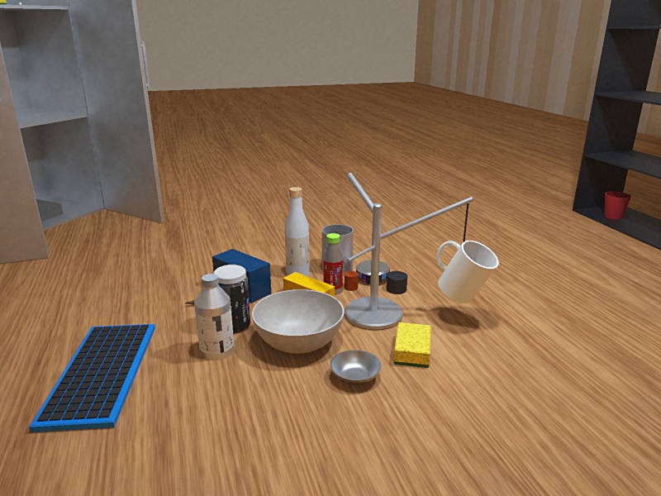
Looking at this photo, what's the depth of the bottle at (214, 320)? (in mm) Reply in plain English.
990 mm or so.
Checking: how far is the sponge at (412, 345) from the mug at (465, 271)? (in mm) Reply in plain English.
Estimated: 189 mm.
What's the depth to the point at (513, 377)? (in mm) Reply in plain English.
974 mm or so.
The bottle at (214, 320) and the bowl at (355, 366): distance? (in mm) Reply in plain English.
I'd say 278 mm.
What depth does the camera see the point at (351, 238) at? (in mm) Reply in plain English.
It's roughly 1338 mm from the lens.
